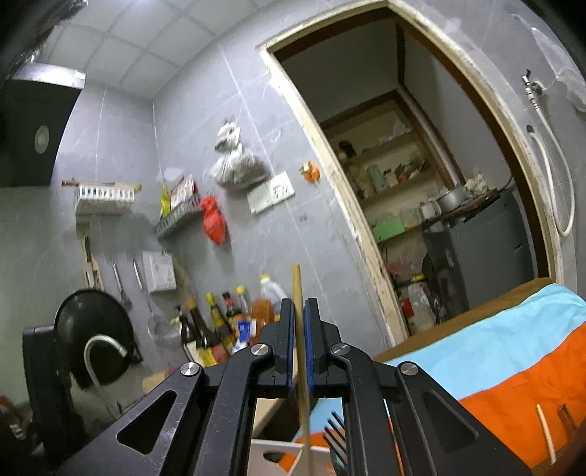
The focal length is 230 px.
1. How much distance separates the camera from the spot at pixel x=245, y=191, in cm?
In this image, the depth of the spot at pixel x=245, y=191 is roughly 80.2 cm.
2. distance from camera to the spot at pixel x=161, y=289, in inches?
The spot at pixel x=161, y=289 has a depth from the camera of 29.3 in.
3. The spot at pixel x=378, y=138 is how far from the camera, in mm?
The spot at pixel x=378, y=138 appears at a camera distance of 1838 mm.
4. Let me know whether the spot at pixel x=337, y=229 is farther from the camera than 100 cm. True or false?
false
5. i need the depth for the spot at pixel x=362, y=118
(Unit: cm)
The spot at pixel x=362, y=118 lies at roughly 183.0 cm from the camera.
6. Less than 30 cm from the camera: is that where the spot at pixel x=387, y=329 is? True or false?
false
